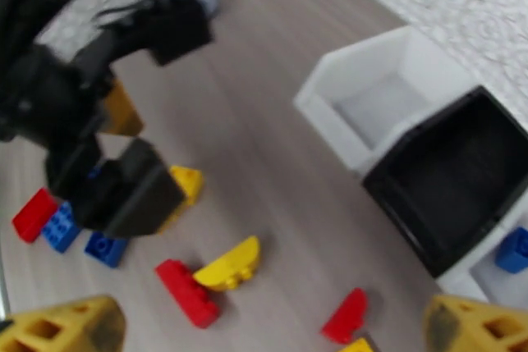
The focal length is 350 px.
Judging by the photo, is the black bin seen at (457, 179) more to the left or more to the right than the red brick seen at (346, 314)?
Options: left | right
right
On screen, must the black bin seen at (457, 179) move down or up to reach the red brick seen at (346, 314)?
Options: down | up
down
